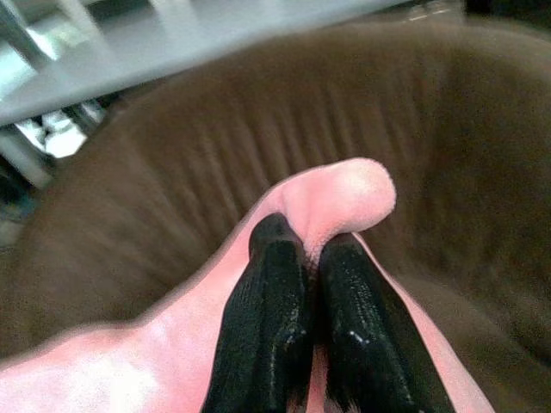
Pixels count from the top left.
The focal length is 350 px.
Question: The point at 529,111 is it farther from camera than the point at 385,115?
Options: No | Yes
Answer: No

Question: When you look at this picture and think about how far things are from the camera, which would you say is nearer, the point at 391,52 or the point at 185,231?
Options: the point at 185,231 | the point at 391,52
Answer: the point at 391,52

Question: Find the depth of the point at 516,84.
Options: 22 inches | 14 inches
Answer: 14 inches

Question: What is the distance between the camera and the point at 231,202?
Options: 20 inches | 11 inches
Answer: 20 inches

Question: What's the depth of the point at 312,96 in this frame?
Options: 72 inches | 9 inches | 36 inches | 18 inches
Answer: 18 inches

